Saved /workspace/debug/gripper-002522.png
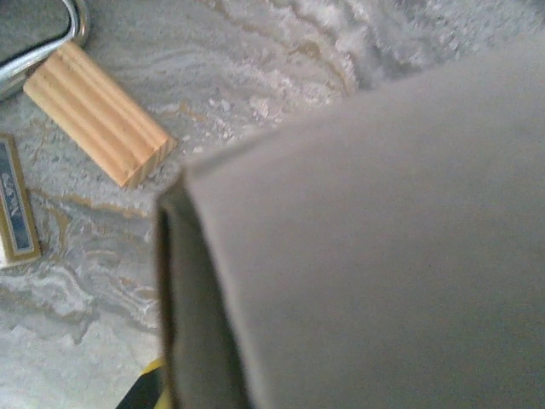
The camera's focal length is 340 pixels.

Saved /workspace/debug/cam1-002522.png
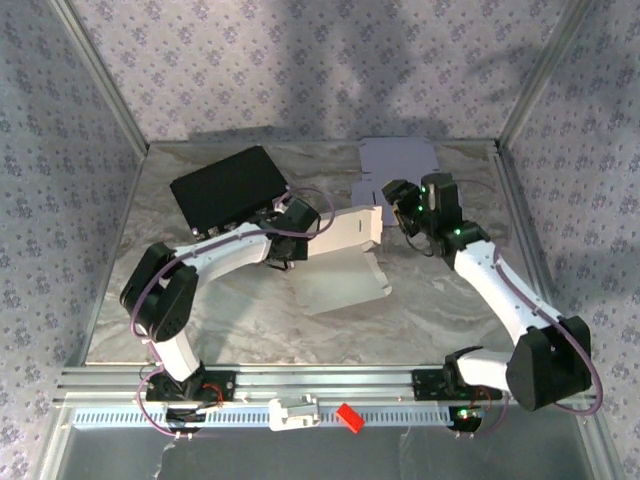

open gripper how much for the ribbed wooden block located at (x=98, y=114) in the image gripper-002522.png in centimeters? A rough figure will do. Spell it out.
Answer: Three centimetres.
